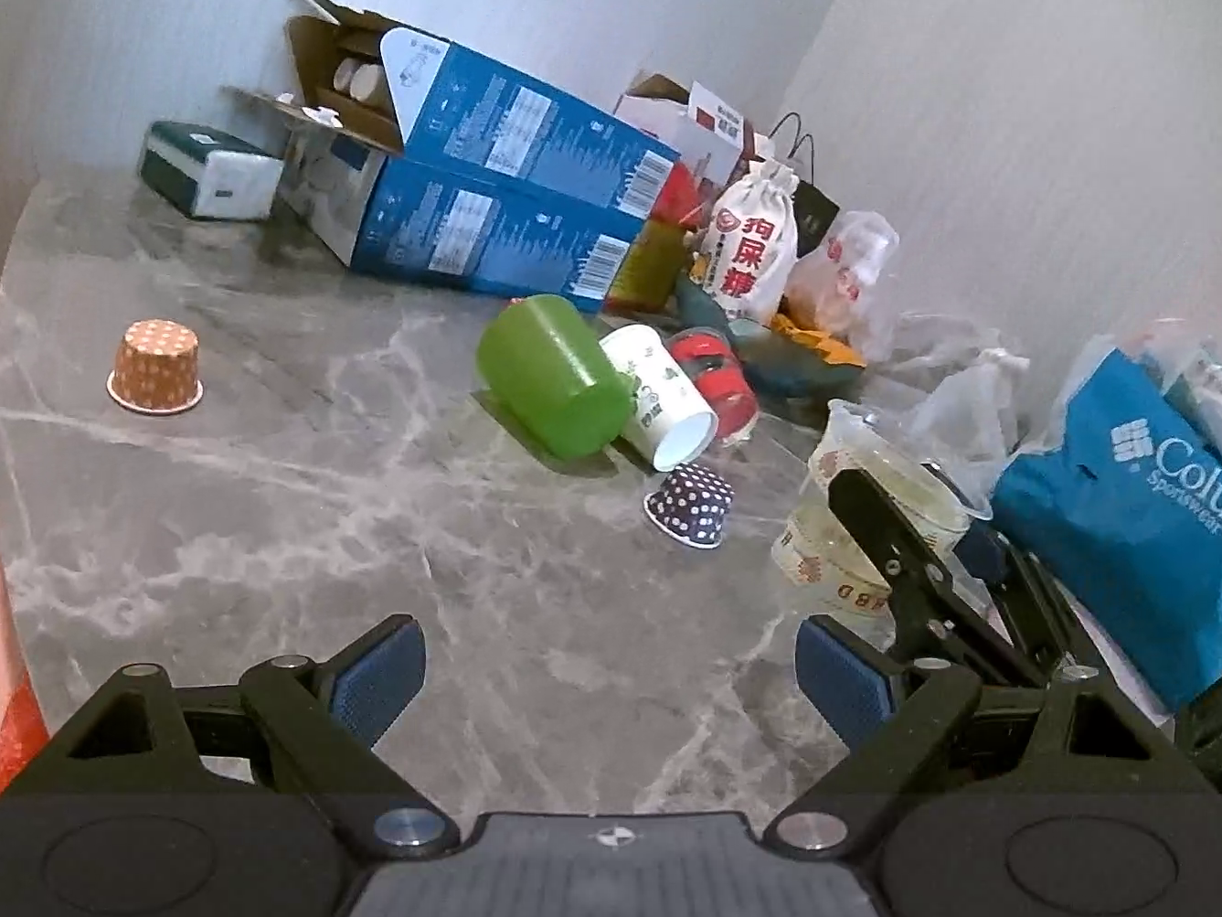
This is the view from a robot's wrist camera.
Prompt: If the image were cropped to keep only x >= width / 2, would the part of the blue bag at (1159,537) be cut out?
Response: no

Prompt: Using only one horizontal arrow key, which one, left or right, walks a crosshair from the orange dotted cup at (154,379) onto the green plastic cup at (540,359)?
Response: right

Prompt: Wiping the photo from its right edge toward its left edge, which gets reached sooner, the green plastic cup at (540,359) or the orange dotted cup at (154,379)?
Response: the green plastic cup

